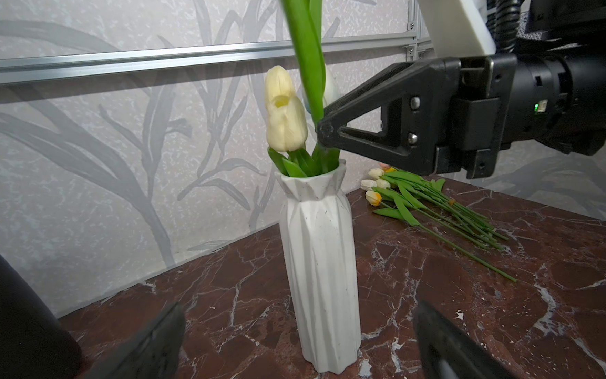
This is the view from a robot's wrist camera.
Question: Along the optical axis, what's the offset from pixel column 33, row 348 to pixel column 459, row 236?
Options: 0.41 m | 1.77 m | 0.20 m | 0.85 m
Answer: 0.20 m

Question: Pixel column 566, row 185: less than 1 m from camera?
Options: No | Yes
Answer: Yes

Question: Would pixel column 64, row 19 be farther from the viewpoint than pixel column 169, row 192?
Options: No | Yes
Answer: No

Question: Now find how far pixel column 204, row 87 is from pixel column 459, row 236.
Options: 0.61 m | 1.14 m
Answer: 0.61 m

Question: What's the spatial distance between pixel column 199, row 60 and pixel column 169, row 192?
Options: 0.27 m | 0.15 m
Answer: 0.27 m

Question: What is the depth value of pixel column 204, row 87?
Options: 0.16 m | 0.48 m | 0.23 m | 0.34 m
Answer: 0.48 m

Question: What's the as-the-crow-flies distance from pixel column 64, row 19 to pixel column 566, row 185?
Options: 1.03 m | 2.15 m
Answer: 1.03 m

